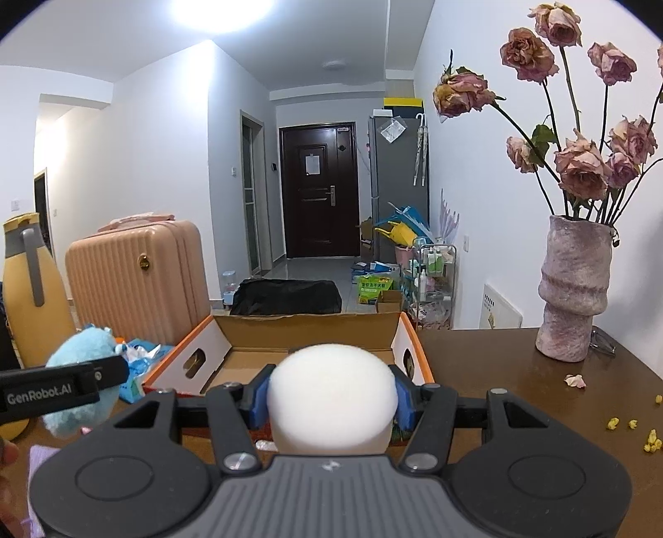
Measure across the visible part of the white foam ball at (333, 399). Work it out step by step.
Real span ≈ 4.8 cm
Opposite edges: (267, 399), (398, 399)
Span in pixels = 398 − 267 = 131 px
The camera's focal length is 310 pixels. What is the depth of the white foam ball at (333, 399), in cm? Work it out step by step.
Depth = focal length × real span ÷ span in pixels = 310 × 4.8 ÷ 131 = 11.4 cm
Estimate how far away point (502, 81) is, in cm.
89.0
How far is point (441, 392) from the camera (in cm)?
9.2
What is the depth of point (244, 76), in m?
2.902
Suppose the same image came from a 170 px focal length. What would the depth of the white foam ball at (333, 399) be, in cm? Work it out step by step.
Depth = focal length × real span ÷ span in pixels = 170 × 4.8 ÷ 131 = 6.2 cm
